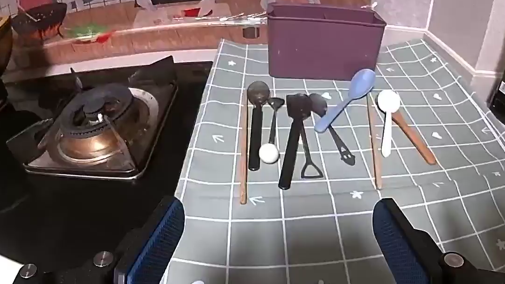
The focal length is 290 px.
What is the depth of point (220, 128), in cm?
35.9
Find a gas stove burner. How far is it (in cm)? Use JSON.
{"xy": [83, 117], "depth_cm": 33.0}
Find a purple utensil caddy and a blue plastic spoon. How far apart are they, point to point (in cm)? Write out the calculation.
Purple utensil caddy: pixel (313, 41), depth ≈ 42.8 cm
Blue plastic spoon: pixel (363, 81), depth ≈ 42.5 cm
Offset across the image ≈ 9.8 cm
Depth offset = 42.8 - 42.5 = 0.3 cm
Distance = √(offset across the image² + depth offset²) = √(9.8² + 0.3²) = 9.8 cm
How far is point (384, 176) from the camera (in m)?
0.30
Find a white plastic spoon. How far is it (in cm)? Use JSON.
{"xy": [389, 102], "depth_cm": 39.7}
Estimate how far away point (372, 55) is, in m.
0.44
